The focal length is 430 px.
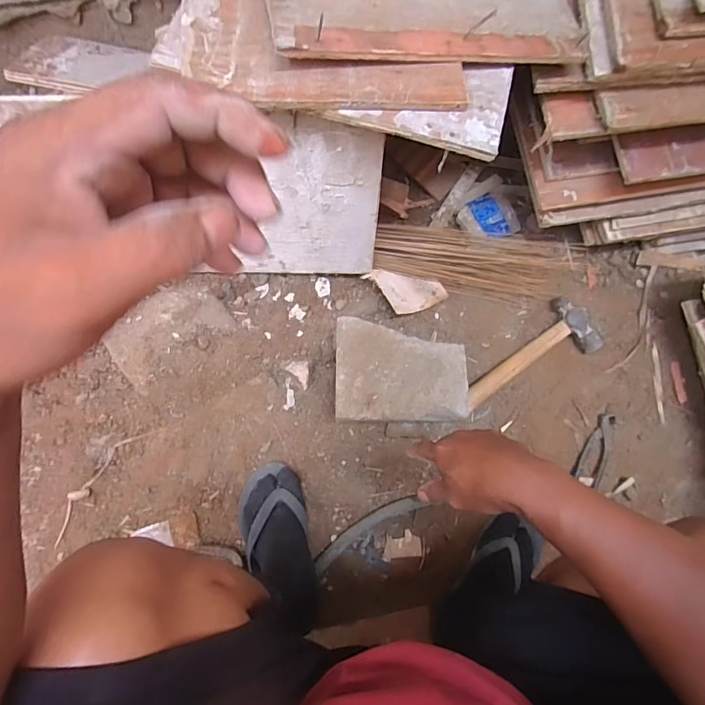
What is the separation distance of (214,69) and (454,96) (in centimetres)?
28.1

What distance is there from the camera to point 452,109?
1.701 feet

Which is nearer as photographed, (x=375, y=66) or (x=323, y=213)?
(x=375, y=66)

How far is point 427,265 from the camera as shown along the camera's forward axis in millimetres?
809

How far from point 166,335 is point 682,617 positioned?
29.64 inches

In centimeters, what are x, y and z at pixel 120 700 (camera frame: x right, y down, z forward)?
(-31.4, 47.0, 58.3)

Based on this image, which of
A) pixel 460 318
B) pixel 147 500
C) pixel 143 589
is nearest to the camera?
pixel 143 589

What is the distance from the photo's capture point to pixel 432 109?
20.37 inches

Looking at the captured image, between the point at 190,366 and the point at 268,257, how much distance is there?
23.7cm

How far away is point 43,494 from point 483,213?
0.939 meters

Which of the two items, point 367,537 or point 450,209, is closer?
point 367,537

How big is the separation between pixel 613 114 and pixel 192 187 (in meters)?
0.660

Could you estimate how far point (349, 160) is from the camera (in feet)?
1.971

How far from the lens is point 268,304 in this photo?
2.651 feet

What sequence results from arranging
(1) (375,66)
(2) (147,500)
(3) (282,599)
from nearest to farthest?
(1) (375,66) → (3) (282,599) → (2) (147,500)

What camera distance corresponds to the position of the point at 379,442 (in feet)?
2.505

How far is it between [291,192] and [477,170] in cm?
43.5

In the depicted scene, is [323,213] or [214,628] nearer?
[214,628]

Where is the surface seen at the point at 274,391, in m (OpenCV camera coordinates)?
(-0.136, 0.068, 0.754)

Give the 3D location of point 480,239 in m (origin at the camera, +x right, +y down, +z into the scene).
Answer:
(0.253, -0.223, 0.852)

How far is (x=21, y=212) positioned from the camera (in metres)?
0.119

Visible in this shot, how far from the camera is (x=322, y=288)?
81.9 cm

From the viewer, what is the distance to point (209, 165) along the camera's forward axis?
0.164 m
